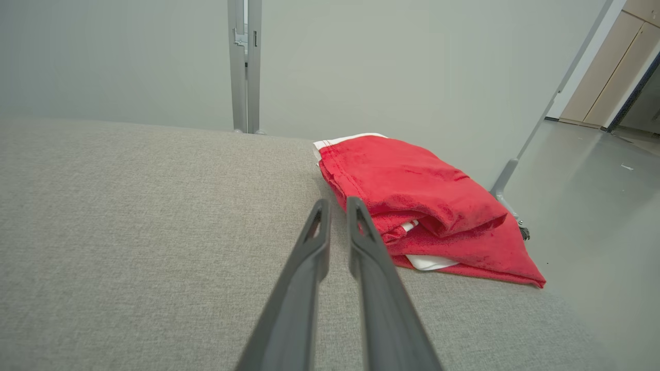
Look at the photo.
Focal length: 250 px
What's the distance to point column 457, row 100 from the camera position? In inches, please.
Around 30.9 in.
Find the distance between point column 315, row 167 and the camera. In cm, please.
Around 36.7 cm.
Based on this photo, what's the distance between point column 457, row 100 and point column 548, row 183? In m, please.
Around 1.182 m.
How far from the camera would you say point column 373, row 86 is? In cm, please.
Around 73.1 cm.
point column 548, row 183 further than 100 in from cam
No.
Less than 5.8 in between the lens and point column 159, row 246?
No.
